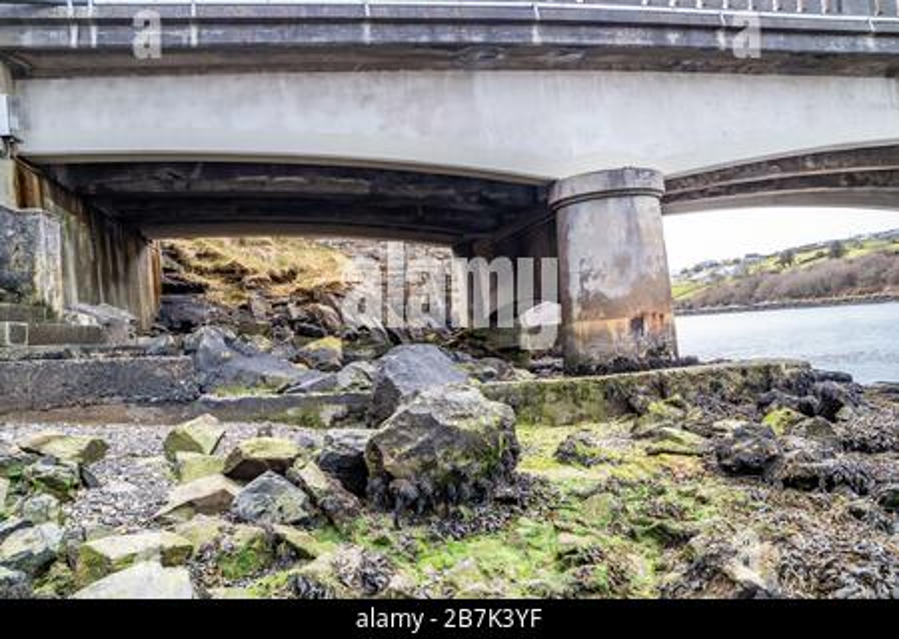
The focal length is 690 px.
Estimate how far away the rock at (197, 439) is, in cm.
432.8
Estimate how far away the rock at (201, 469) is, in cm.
388.5
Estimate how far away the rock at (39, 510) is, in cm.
324.5
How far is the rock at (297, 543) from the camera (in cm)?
307.6
